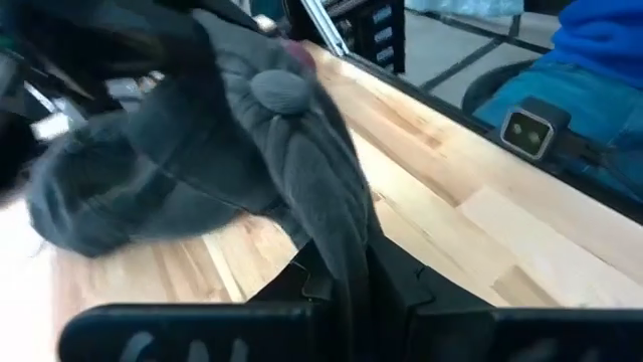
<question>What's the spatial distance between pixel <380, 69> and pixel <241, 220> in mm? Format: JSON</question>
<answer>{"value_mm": 307}</answer>
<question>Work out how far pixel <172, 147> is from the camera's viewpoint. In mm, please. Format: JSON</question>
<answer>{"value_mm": 138}</answer>
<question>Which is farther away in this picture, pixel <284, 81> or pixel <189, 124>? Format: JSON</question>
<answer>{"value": "pixel <189, 124>"}</answer>
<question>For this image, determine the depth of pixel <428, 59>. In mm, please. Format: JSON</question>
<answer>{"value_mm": 1937}</answer>
